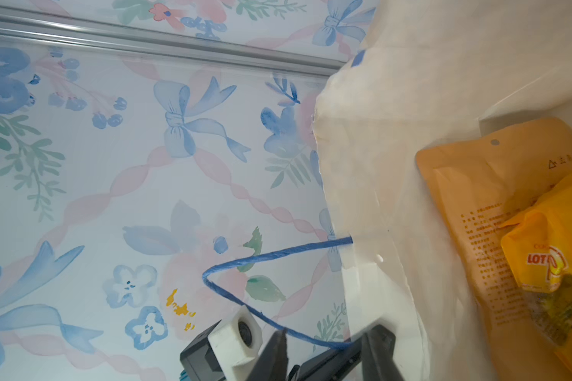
How far back from the lens is the flat orange packet at [493, 191]?
20.7 cm
gripper to the flat orange packet at [493, 191]: go left or go right?
right
